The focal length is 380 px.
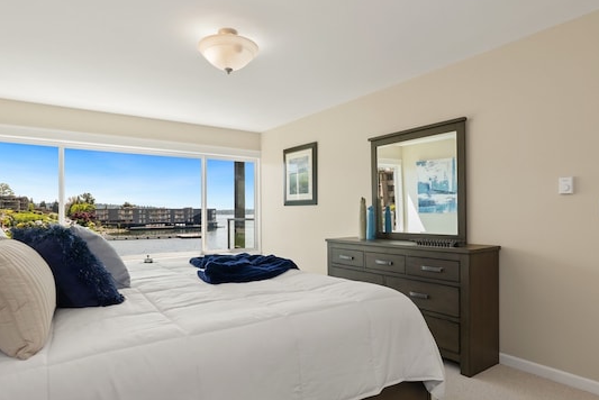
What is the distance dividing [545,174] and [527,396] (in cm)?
151

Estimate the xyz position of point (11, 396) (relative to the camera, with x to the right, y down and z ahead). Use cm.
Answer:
(-75, 51, 93)

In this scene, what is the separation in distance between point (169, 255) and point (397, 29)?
412 cm

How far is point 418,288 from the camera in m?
3.06

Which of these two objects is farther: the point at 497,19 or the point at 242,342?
the point at 497,19

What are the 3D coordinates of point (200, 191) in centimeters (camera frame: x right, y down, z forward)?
(-147, -12, 551)

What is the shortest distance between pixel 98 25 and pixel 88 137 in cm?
232

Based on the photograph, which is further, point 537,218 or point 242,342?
point 537,218

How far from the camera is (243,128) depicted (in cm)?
567

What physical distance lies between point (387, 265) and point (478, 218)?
2.75 feet

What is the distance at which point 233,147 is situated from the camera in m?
5.65

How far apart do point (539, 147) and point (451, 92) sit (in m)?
0.89

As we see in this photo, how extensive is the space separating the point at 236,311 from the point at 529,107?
8.64 ft

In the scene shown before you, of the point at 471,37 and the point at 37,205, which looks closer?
the point at 471,37

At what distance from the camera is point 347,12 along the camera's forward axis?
8.08 feet

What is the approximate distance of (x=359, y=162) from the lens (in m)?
4.26

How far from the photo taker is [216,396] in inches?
47.2

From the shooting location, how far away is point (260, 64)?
10.7 feet

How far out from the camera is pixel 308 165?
4.99 metres

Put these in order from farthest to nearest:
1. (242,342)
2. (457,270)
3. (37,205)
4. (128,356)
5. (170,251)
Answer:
(170,251), (37,205), (457,270), (242,342), (128,356)

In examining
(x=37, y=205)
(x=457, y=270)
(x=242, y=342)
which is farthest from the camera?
(x=37, y=205)

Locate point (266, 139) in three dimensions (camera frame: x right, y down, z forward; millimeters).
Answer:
(-510, -926, 5807)

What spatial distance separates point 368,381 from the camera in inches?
61.9
